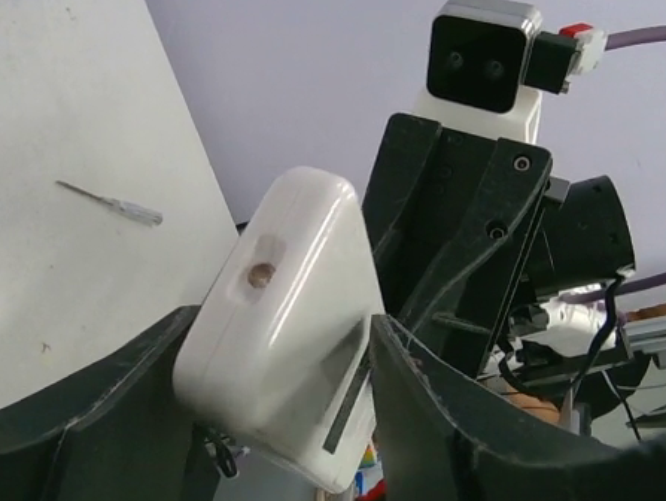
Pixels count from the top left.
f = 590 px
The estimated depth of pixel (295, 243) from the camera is 0.12 metres.
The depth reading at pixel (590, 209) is 0.31 metres.
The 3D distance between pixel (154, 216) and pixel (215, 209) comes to 0.18 metres.
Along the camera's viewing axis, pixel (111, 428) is 0.08 metres out.
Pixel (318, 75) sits 0.75 metres from the camera.
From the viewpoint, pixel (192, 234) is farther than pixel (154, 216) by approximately 0.10 metres.
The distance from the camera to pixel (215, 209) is 0.75 metres.
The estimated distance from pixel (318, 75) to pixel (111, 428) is 0.71 metres.
